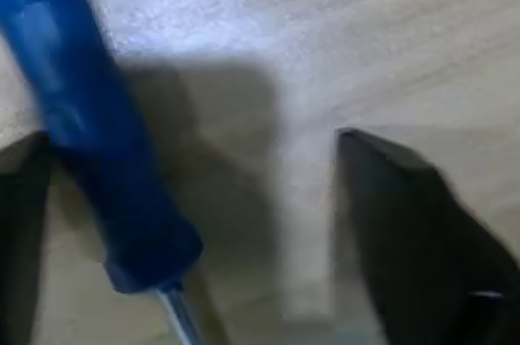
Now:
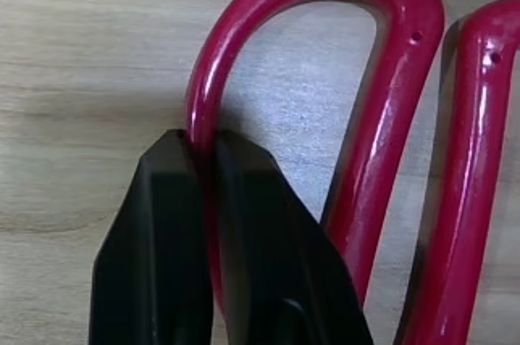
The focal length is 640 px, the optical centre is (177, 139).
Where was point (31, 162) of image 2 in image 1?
out of view
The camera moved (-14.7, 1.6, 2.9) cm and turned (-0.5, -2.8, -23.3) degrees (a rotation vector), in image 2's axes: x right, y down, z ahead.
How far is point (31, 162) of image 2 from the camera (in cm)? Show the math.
Match in image 1: out of view, so can't triangulate
Depth by eye ≈ 15.2 cm
